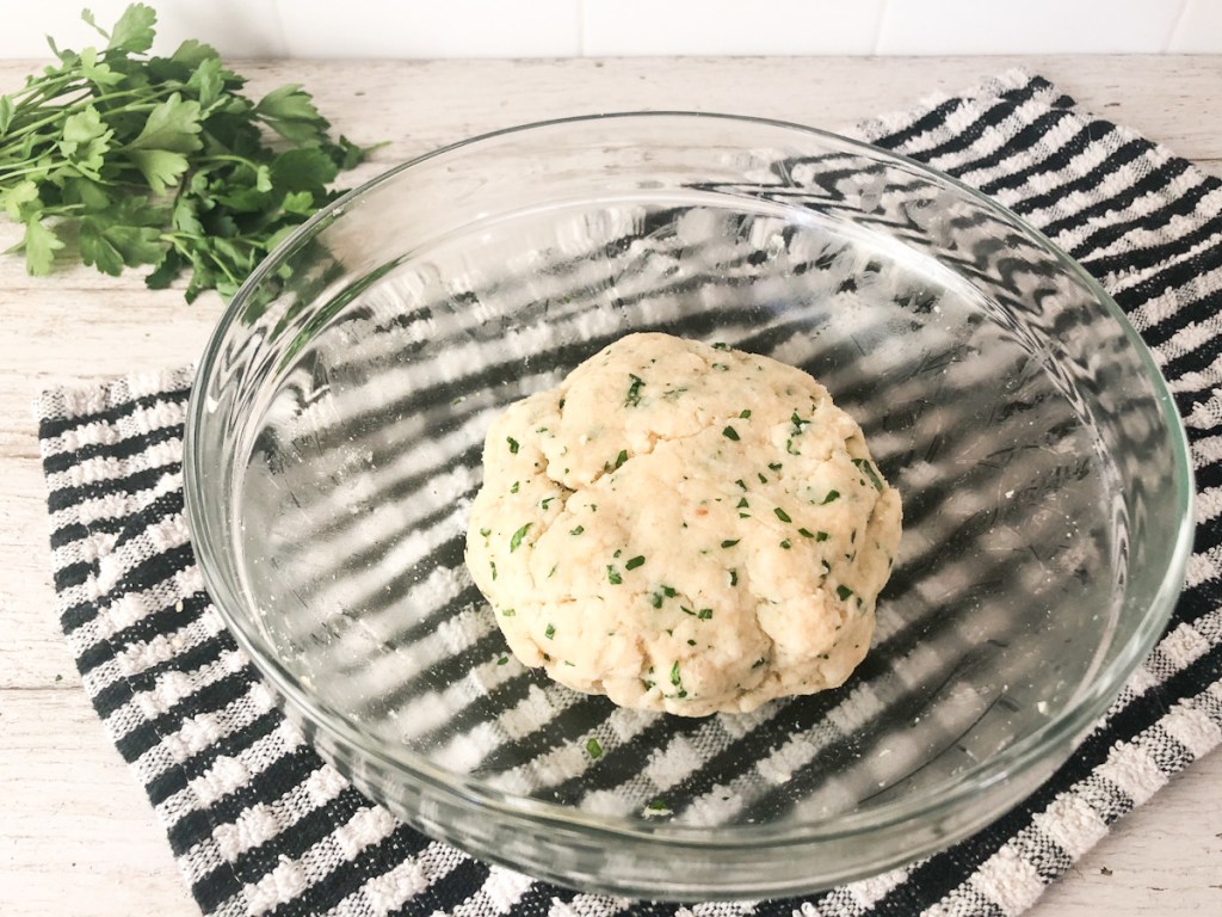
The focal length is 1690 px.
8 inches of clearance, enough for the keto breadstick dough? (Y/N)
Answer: Y
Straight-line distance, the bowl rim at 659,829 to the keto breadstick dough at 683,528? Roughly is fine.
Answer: 4 inches
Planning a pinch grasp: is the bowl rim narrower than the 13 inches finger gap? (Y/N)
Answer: Y
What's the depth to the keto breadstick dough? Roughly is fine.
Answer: 18 inches
